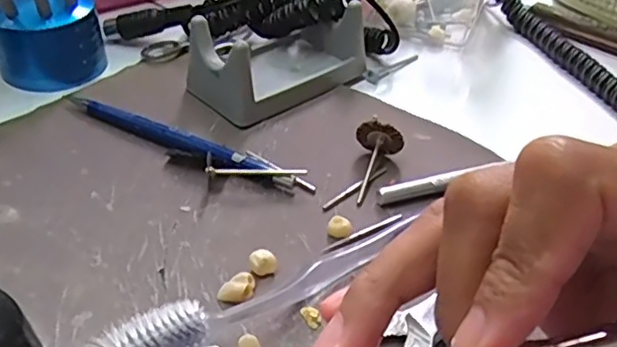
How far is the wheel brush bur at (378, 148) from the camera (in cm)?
28.7
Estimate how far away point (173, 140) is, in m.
0.293
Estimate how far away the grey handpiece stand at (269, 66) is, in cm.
33.9
